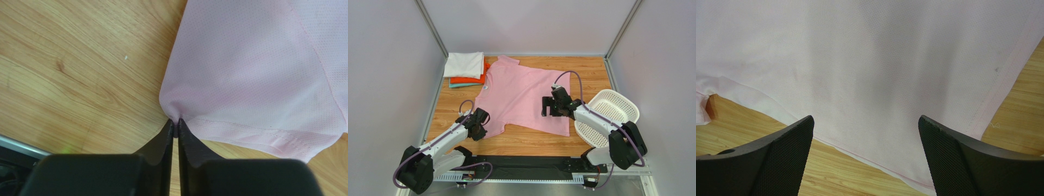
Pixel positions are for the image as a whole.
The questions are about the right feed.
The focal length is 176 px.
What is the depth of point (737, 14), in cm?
21.1
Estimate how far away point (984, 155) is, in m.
0.066
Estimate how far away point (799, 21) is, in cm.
19.6
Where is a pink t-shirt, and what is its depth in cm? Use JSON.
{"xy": [871, 65], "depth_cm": 19.4}
